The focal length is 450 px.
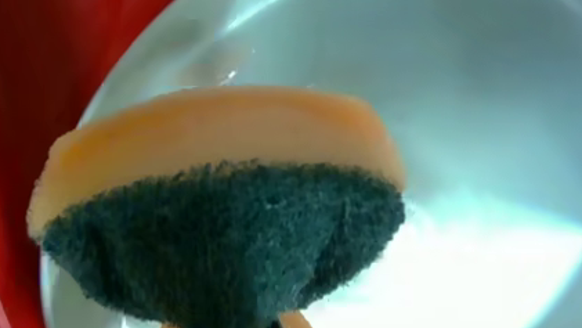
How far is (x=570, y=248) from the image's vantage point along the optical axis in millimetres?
155

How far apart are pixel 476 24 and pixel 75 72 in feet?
0.324

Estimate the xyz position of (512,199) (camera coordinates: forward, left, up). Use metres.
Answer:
(0.141, -0.065, -0.011)

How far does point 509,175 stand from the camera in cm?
13.7

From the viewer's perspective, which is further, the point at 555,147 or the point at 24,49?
the point at 555,147

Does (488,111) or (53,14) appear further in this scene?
(488,111)

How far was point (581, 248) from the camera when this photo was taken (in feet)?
0.513

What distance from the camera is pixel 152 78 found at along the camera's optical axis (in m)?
0.104

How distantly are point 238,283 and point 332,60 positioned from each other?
6.3 centimetres

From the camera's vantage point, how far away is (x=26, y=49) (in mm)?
95

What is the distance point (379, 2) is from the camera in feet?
0.355

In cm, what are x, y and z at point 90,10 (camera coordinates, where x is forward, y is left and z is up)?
(9.7, 4.6, 3.5)

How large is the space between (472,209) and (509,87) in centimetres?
3.6

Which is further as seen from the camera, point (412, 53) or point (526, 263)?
point (526, 263)

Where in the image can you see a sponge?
(224,208)

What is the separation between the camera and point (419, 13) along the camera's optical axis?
11.2 cm

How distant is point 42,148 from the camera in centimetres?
10.3
